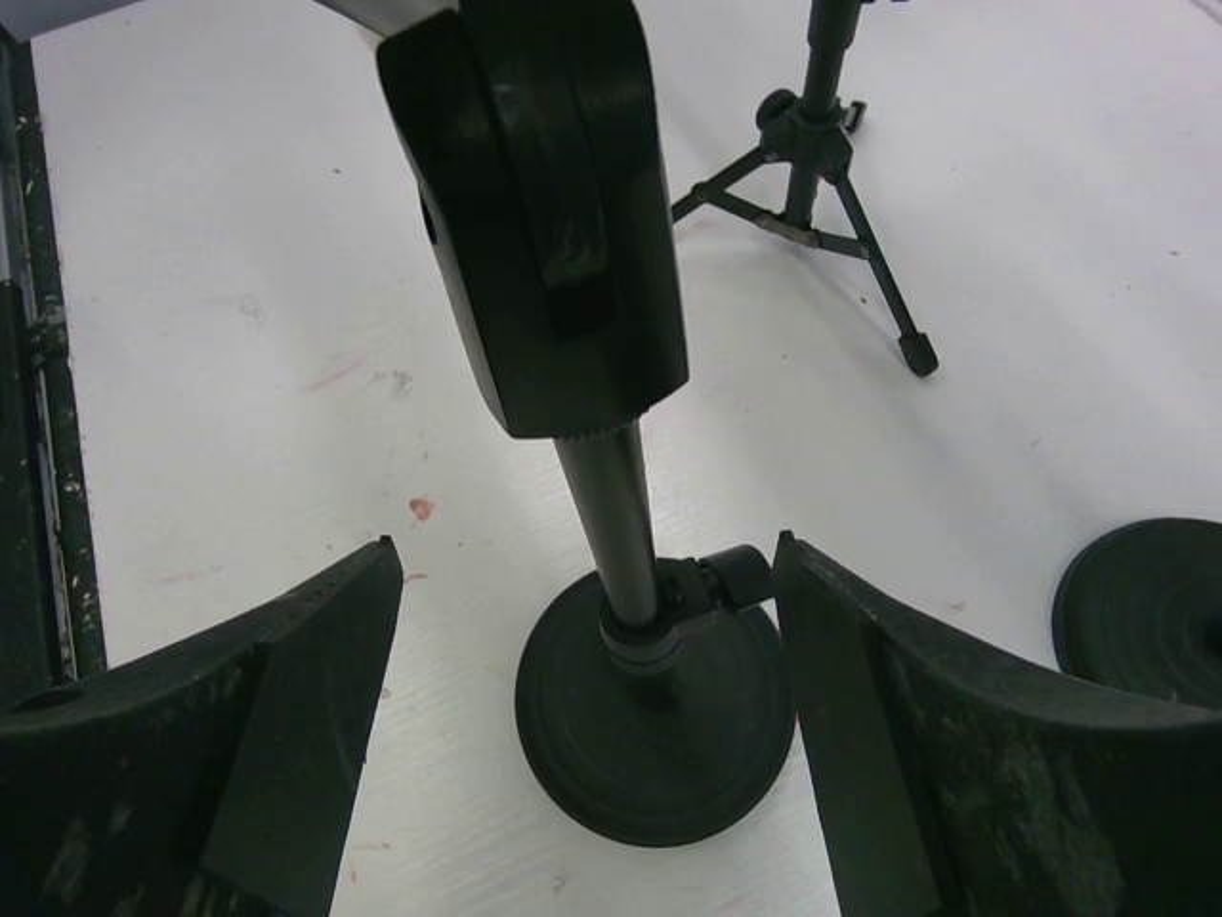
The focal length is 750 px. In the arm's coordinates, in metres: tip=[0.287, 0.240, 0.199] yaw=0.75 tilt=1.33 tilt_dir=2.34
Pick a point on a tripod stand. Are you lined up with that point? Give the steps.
Tripod stand: at (804, 128)
Spot straight below the gripper: (630, 703)
Error right in the image ≈ 0.085 m
Error up in the image ≈ 0.228 m
Image right, in the arm's axes = (cos(yaw), sin(yaw)) = (cos(0.75), sin(0.75)) = (0.732, 0.682)
Image up, in the arm's axes = (-sin(yaw), cos(yaw)) = (-0.682, 0.732)
Move = error right × image right + error up × image up = 0.085 × (0.732, 0.682) + 0.228 × (-0.682, 0.732) = (-0.093, 0.225) m
Goal = tip + move = (0.287, 0.240) + (-0.093, 0.225) = (0.194, 0.465) m
Length of the move = √((-0.093)² + 0.225²) = 0.243 m
Lined up (within 0.02 m)? 0.243 ≥ 0.02, so no
